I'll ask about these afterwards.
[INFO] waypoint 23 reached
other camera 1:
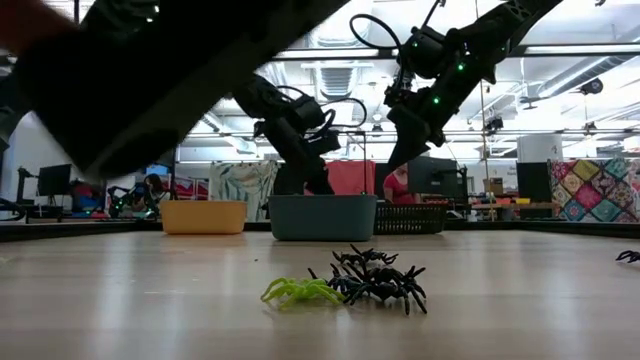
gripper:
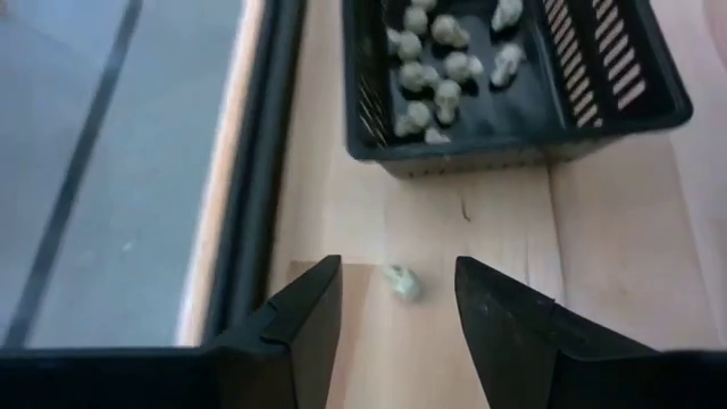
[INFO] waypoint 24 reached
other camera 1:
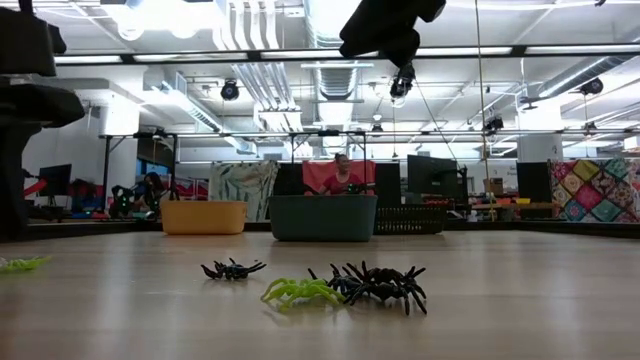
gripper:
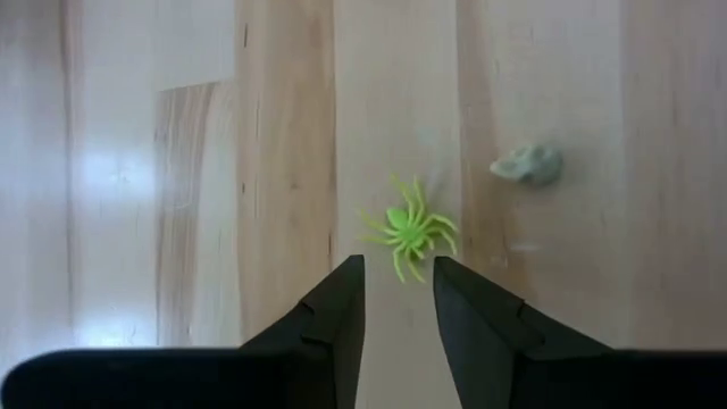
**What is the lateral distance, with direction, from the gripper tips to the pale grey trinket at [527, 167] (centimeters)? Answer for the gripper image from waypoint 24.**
3.7cm to the right.

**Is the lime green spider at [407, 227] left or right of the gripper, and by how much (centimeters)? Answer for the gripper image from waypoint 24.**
0.3cm to the right.

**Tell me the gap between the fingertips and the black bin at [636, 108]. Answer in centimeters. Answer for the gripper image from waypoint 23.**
Approx. 10.7cm.

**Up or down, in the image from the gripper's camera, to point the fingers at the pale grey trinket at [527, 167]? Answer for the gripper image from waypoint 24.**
Up.

